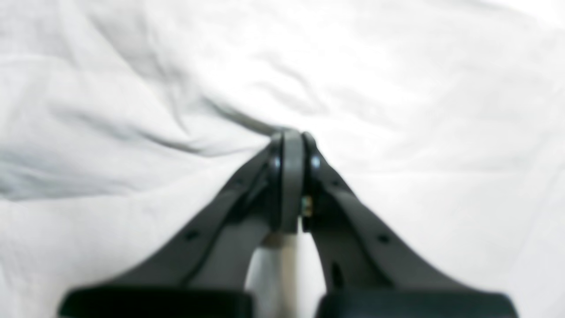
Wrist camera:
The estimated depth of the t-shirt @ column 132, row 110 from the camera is 0.118 metres.
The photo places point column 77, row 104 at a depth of 0.114 metres.
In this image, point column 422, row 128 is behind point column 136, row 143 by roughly 0.023 metres.
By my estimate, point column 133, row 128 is 0.118 metres from the camera.
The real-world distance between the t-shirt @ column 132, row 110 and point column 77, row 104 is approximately 0.025 metres.
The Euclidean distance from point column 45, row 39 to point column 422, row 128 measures 0.203 metres.
